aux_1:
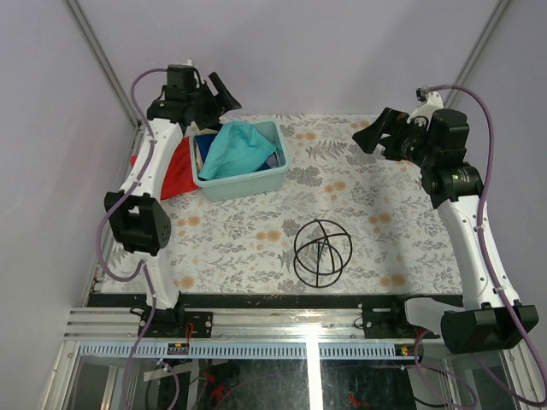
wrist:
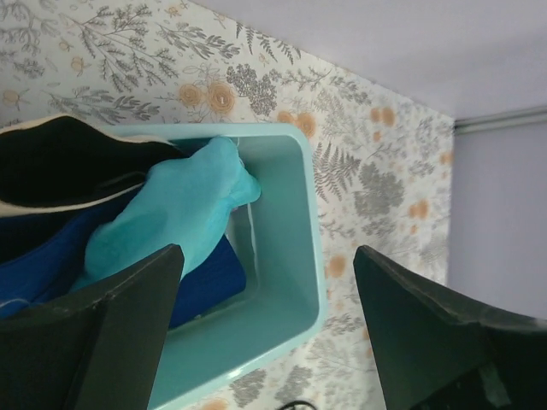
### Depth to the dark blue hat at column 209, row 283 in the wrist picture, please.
13.7 inches.

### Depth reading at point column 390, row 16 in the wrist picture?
16.3 inches.

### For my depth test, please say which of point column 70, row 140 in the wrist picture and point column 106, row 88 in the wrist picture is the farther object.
Point column 106, row 88 in the wrist picture.

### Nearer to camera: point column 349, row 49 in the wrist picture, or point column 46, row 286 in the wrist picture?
Point column 46, row 286 in the wrist picture.

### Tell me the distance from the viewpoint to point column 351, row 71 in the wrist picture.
22.5 inches.

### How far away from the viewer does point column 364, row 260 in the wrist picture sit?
5.3 inches.

